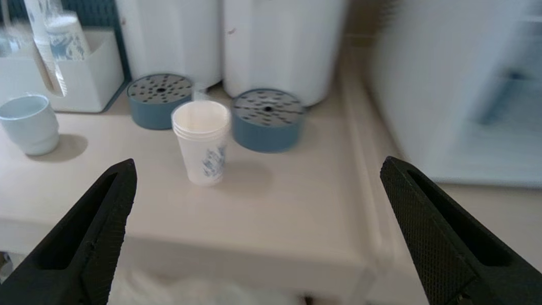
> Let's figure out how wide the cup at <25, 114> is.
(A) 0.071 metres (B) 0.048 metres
(A)
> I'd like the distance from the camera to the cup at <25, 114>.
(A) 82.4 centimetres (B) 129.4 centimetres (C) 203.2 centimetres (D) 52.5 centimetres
(D)
